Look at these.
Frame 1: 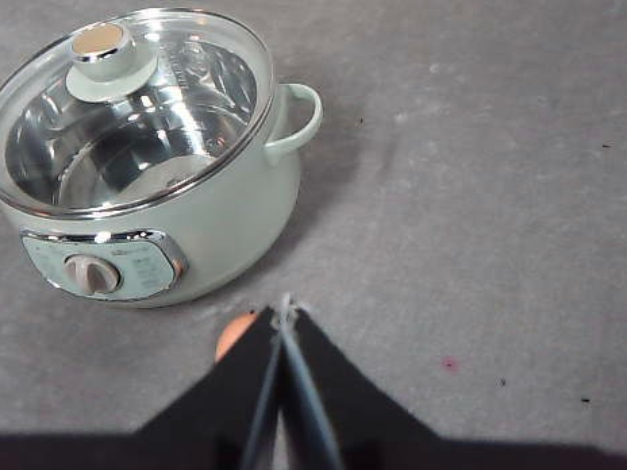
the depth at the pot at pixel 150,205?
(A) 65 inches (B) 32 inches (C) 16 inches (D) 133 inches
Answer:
C
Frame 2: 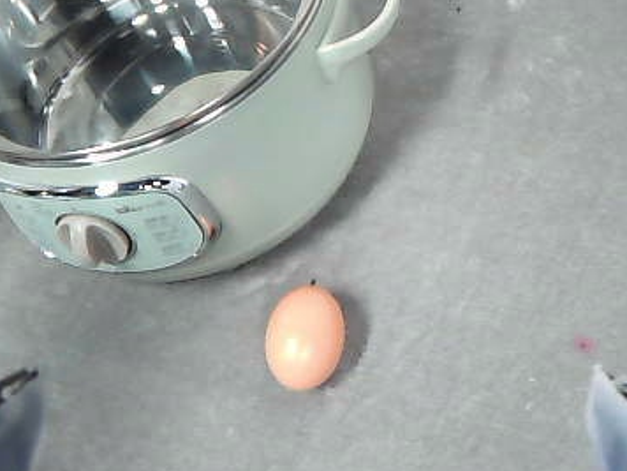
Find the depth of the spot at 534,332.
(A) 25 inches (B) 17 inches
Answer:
B
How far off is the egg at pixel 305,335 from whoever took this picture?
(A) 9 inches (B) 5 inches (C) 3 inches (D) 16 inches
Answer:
D
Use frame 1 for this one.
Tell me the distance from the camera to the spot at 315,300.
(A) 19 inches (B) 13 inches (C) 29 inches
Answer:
A
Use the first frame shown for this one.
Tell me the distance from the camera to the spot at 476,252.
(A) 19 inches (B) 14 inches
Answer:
A
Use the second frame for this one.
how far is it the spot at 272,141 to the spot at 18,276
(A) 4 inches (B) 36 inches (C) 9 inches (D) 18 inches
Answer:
C
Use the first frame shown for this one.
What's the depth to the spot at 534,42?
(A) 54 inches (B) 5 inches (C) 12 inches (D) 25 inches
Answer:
D
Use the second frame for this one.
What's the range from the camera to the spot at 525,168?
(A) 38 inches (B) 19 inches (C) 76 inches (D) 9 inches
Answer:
B
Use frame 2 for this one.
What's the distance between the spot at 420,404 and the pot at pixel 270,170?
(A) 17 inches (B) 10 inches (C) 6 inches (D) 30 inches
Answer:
C
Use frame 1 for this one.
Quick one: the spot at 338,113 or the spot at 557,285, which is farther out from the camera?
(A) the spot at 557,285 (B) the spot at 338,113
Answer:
B
